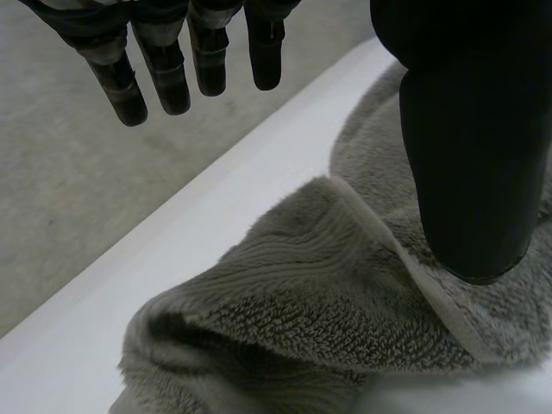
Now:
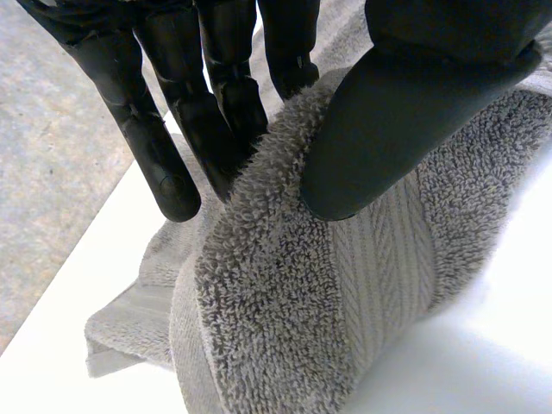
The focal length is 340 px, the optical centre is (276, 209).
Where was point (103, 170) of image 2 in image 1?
[101, 230]
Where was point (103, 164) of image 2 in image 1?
[103, 225]
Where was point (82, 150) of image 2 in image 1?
[87, 208]
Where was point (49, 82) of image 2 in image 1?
[78, 143]
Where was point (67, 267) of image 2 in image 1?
[29, 321]
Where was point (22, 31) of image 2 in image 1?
[70, 98]
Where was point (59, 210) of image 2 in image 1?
[45, 260]
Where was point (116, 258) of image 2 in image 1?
[61, 336]
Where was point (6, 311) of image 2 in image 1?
out of view
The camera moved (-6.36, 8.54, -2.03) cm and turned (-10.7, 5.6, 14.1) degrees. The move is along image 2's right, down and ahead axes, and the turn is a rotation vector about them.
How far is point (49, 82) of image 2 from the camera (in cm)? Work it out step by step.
Same point in image 1: (78, 143)
Lens distortion: small
With the camera's turn undone = (78, 143) rotated by (10.7, -5.6, -14.1) degrees = (1, 129)
Shift in x = 1 - 49 = -48 px
Pixels from centre = 1 - 276 = -275 px
Depth = (focal length × move right - pixels from centre × move ahead) / shift = (340 × (-6.36) - (-275) × (-2.03)) / (-48) = (-2162.4 - 558.25) / (-48) = -2720.65 / (-48) = 56.7 cm
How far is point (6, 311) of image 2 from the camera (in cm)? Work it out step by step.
Same point in image 1: out of view, so can't triangulate
Depth ≈ 54.5 cm
